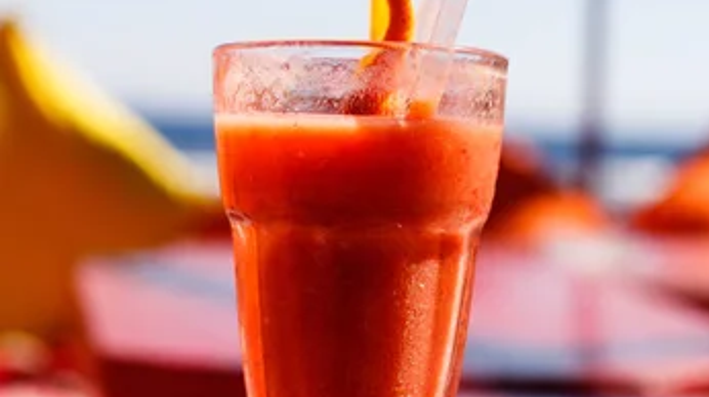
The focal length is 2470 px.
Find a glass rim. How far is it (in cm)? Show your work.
Pixel: (369, 46)
Endpoints: (216, 46), (507, 58)
Size in the image = √((507 − 216)² + (58 − 46)²) = 291 px
True size ≈ 7.7 cm
Depth = focal length × true size ÷ size in the image = 2470 × 7.7 ÷ 291 = 65.4 cm
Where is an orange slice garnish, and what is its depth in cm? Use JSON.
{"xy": [384, 31], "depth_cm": 66.3}
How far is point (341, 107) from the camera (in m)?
0.642
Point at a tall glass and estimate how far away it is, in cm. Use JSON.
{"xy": [353, 361], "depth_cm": 64.7}
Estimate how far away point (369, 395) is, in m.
0.650
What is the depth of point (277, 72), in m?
0.643
